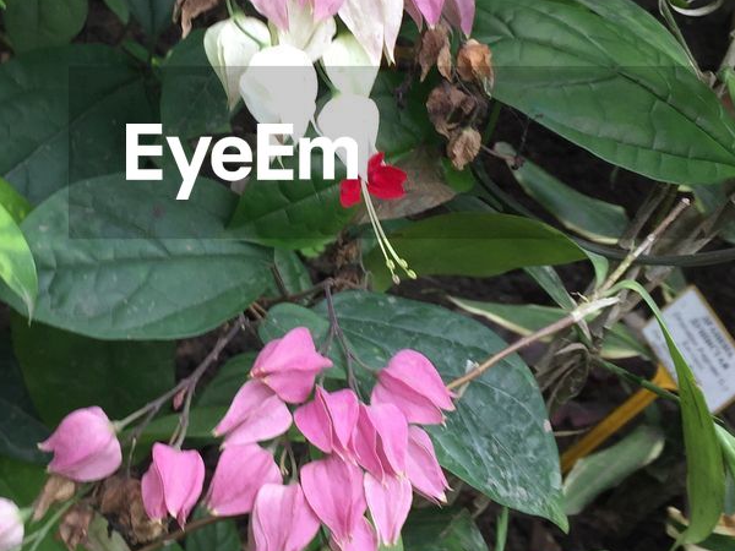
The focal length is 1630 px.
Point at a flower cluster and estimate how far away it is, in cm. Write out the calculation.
Pixel: (295, 464)
Edges: (50, 467), (440, 467)
Apparent size = 440 - 50 = 390 px
Real size ≈ 15.6 cm
Depth = focal length * real size / apparent size = 1630 * 15.6 / 390 = 65.2 cm
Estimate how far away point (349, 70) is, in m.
0.65
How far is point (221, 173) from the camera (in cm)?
76.2
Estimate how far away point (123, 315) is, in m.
0.68
